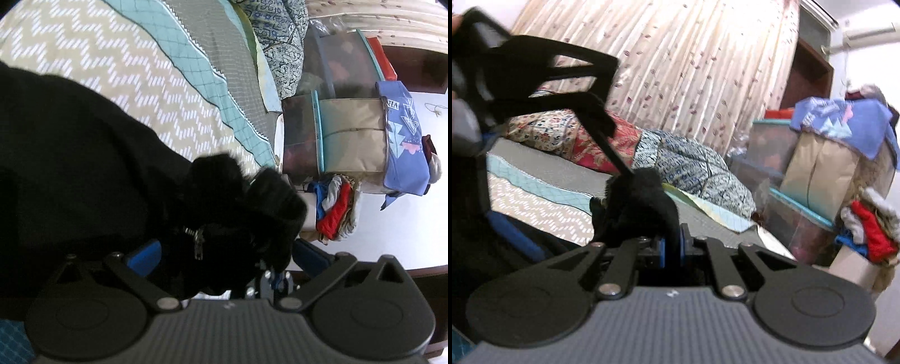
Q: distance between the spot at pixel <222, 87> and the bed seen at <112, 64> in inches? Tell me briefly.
Around 8.9 inches, point to point.
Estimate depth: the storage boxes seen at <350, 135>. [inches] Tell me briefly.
That's 25.3 inches.
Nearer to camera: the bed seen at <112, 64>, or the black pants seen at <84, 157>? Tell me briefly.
I'd say the black pants.
